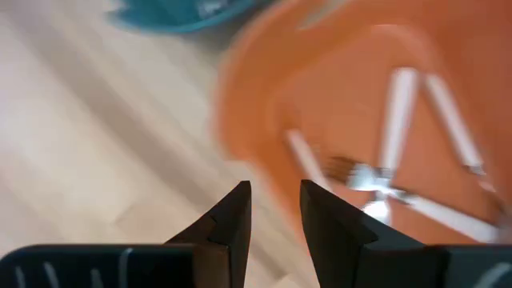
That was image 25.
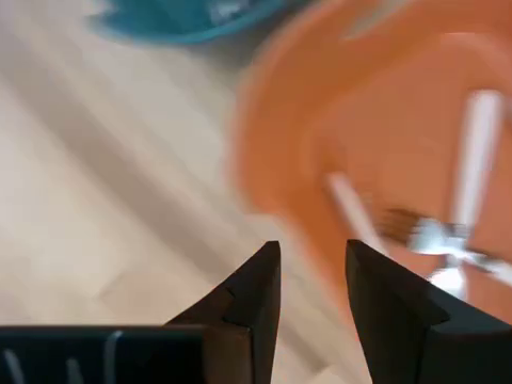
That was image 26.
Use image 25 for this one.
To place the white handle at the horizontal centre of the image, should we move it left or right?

left

